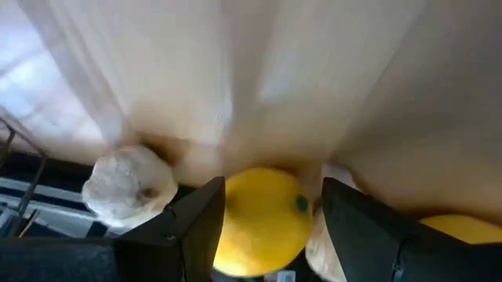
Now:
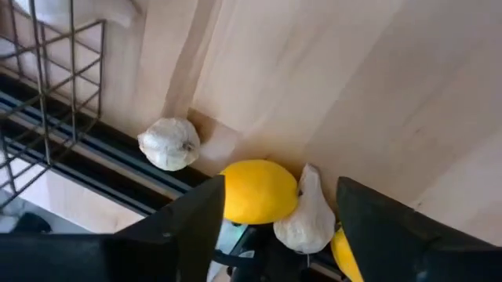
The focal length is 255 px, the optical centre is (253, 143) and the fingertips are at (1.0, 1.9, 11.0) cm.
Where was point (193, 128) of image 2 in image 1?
[150, 156]
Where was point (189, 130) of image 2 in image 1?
[141, 168]
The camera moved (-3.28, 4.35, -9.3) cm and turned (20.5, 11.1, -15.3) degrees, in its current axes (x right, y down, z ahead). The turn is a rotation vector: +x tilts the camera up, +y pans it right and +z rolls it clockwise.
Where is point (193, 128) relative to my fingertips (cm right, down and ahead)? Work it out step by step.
In image 1: (150, 156)
Lens distortion: small
With the camera's turn undone = (150, 156) rotated by (-20.5, -11.1, 15.3) degrees = (64, 218)
Parallax in x = 64 - 193 = -129 px
Pixels from centre = 64 - 253 = -189 px
Depth = (focal length * move right - pixels from centre * move ahead) / parallax = (255 * (-3.28) - (-189) * (-9.3)) / (-129) = (-836.4 - 1757.7) / (-129) = -2594.1 / (-129) = 20.1 cm
Right of the camera = (x - centre x) * depth / focal length = (193 - 253) * 20.1 / 255 = -4.7 cm
Down from the camera = (y - centre y) * depth / focal length = (128 - 143) * 20.1 / 255 = -1.2 cm
Offset = (right, down, depth) - fingertips = (-4.7, -1.2, 20.1) - (1.0, 1.9, 11.0) = (-5.7, -3.1, 9.1) cm
Is that point where the fingertips would close? no
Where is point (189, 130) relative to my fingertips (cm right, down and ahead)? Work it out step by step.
In image 1: (141, 168)
Lens distortion: small
With the camera's turn undone = (141, 168) rotated by (-20.5, -11.1, 15.3) degrees = (45, 230)
Parallax in x = 45 - 189 = -144 px
Pixels from centre = 45 - 253 = -208 px
Depth = (focal length * move right - pixels from centre * move ahead) / parallax = (255 * (-3.28) - (-208) * (-9.3)) / (-144) = (-836.4 - 1934.4) / (-144) = -2770.8 / (-144) = 19.2 cm
Right of the camera = (x - centre x) * depth / focal length = (189 - 253) * 19.2 / 255 = -4.8 cm
Down from the camera = (y - centre y) * depth / focal length = (130 - 143) * 19.2 / 255 = -1.0 cm
Offset = (right, down, depth) - fingertips = (-4.8, -1.0, 19.2) - (1.0, 1.9, 11.0) = (-5.8, -2.9, 8.2) cm
Is that point where the fingertips would close? no
